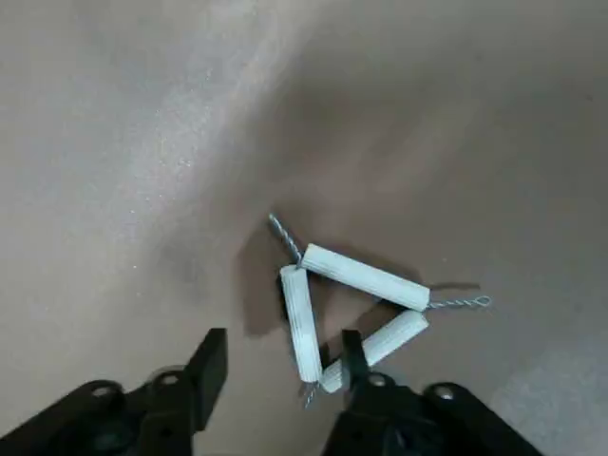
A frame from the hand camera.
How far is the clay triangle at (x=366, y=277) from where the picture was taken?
15.8cm.

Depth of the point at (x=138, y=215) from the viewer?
16.1cm.

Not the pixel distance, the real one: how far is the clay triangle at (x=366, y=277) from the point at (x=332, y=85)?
7.9cm.

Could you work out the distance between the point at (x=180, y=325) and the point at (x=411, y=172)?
12.5cm.

